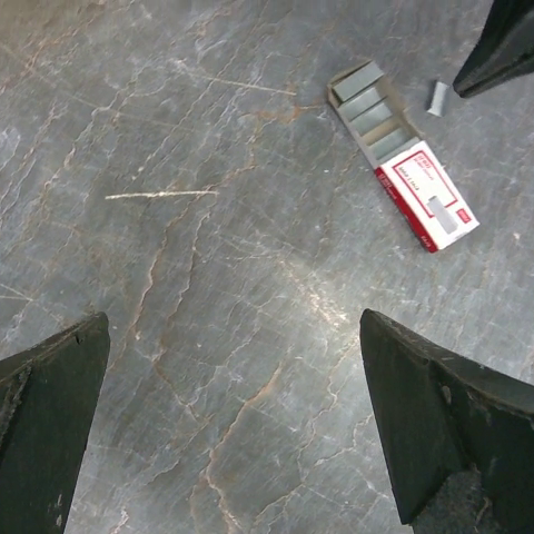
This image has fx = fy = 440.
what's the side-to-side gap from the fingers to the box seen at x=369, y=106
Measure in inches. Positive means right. +3.7
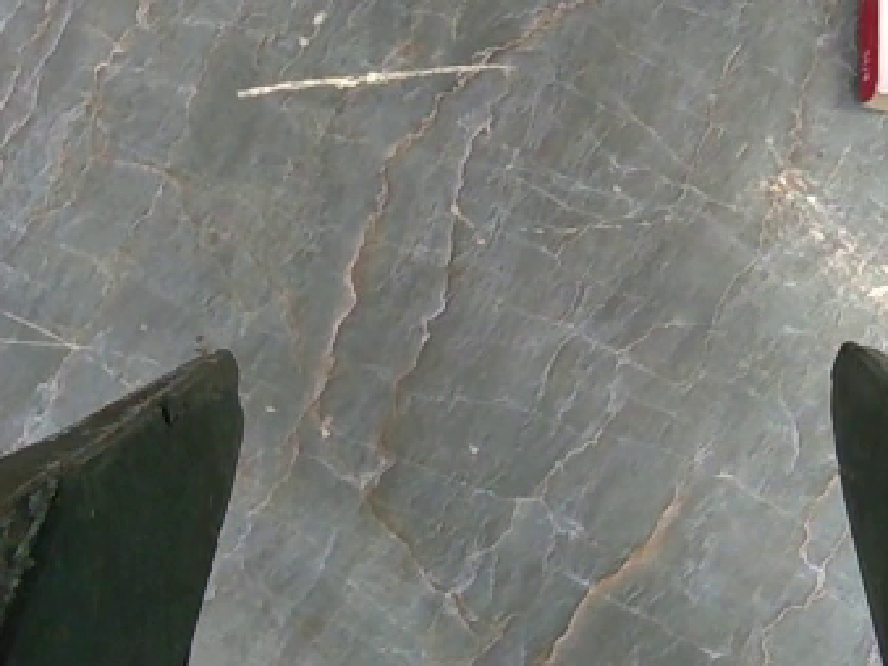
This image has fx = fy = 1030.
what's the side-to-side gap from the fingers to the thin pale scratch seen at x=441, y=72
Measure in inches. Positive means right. -1.0
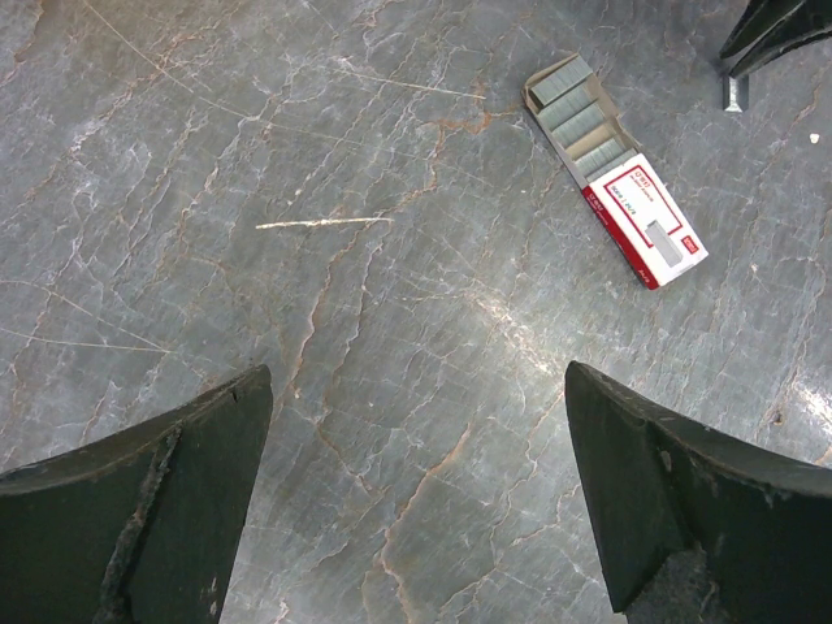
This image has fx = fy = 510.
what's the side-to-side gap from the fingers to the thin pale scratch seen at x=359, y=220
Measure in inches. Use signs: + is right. -1.2
